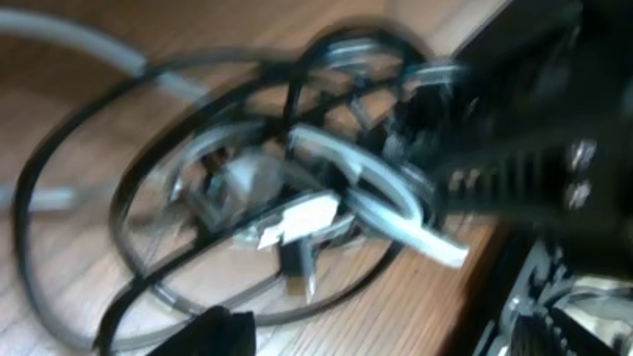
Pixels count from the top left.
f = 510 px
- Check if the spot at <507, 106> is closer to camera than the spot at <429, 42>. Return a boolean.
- True
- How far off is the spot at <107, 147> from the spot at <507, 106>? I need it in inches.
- 6.5 in
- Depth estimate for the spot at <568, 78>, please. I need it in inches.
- 4.1 in
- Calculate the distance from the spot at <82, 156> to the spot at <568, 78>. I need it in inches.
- 7.1 in
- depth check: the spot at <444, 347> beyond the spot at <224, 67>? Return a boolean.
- True
